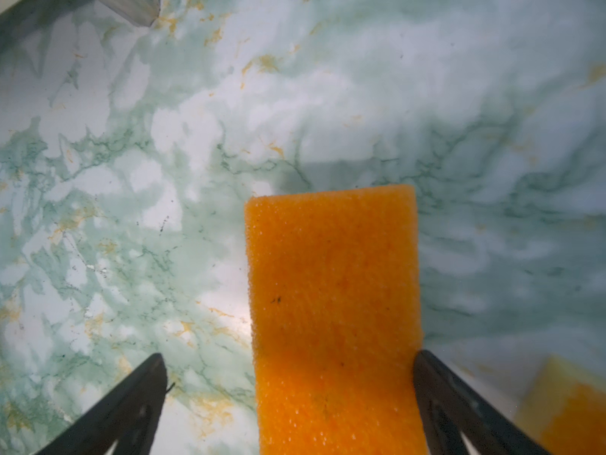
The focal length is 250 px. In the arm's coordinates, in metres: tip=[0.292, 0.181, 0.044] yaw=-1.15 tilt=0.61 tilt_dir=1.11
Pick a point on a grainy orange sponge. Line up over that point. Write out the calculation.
Grainy orange sponge: pixel (333, 294)
Where the gripper would land: (285, 365)
Error right in the picture ≈ 0.018 m
Error up in the picture ≈ 0.025 m
Picture right, in the arm's axes = (cos(yaw), sin(yaw)) = (cos(-1.15), sin(-1.15)) = (0.408, -0.913)
Picture up, in the arm's axes = (-sin(yaw), cos(yaw)) = (0.913, 0.408)
Move = error right × picture right + error up × picture up = 0.018 × (0.408, -0.913) + 0.025 × (0.913, 0.408) = (0.030, -0.006) m
New position = tip + move = (0.292, 0.181) + (0.030, -0.006) = (0.322, 0.175) m
Distance to move = √(0.030² + (-0.006)²) = 0.031 m
Lined up to begin with (within 0.02 m)? 0.031 ≥ 0.02, so no
